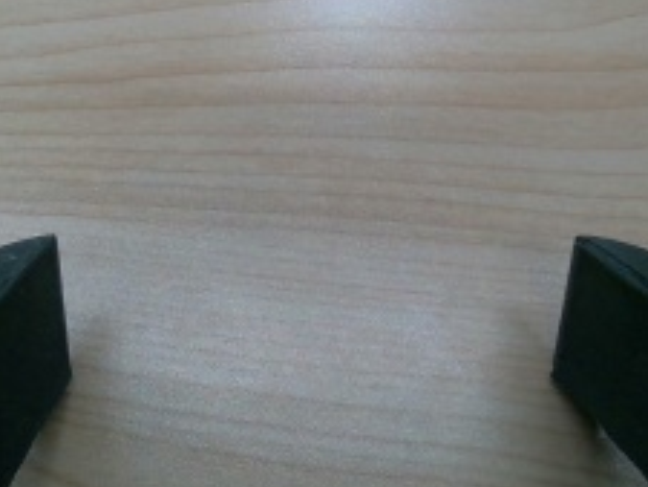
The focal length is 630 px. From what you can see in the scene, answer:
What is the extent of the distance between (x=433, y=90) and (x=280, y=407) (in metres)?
0.073

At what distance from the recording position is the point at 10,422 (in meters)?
0.069

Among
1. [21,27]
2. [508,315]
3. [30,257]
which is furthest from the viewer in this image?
[21,27]

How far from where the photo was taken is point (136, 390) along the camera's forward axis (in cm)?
9.8

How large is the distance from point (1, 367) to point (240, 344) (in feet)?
0.139

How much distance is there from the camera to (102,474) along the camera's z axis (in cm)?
9.2

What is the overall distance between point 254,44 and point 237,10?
0.011m

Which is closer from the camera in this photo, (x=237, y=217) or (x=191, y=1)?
(x=237, y=217)

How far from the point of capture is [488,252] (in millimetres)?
116

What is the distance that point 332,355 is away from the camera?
10.4 centimetres

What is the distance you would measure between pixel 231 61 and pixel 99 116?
0.030 m

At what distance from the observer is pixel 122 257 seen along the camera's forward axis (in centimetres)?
10.9

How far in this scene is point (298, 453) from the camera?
9.7 cm

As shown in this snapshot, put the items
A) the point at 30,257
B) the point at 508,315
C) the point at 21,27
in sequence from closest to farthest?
the point at 30,257 < the point at 508,315 < the point at 21,27

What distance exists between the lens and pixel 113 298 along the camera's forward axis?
105mm

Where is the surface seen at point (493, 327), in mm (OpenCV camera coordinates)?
(28, 14, 109)

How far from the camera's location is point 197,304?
0.106 m

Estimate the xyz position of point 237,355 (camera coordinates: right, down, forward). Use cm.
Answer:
(-1.4, 1.8, 10.3)

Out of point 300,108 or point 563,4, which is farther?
point 563,4

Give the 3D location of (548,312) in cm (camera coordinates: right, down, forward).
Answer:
(3.8, 1.2, 11.2)

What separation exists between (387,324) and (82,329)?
51mm

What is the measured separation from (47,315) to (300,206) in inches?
2.05

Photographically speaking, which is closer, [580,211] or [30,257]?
[30,257]
